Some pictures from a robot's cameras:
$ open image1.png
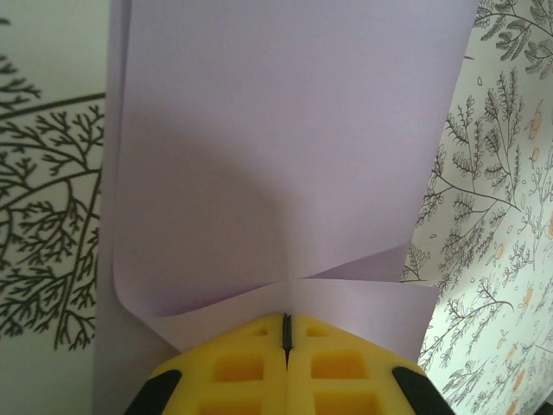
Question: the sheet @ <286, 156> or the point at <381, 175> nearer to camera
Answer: The sheet @ <286, 156>.

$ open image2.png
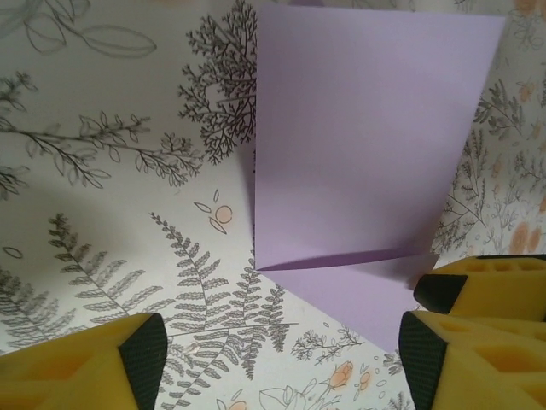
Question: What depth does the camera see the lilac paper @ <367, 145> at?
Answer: 14.1 cm.

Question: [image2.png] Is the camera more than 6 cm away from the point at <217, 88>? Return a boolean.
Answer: True

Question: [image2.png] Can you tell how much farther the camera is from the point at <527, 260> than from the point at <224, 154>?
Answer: 3.9 cm.

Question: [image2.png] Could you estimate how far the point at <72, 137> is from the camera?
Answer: 9.9 cm.

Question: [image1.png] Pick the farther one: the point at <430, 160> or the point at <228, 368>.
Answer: The point at <430, 160>.

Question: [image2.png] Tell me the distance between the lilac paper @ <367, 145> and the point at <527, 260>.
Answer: 10.7 cm.

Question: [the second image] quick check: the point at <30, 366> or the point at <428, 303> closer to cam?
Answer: The point at <30, 366>.

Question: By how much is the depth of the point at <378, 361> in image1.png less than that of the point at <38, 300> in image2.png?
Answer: 3.7 cm.

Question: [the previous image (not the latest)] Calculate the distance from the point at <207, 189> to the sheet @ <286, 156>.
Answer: 2.1 cm.

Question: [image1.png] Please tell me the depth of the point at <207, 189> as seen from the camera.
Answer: 7.0 cm.

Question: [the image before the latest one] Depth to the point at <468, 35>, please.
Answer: 11.2 cm.

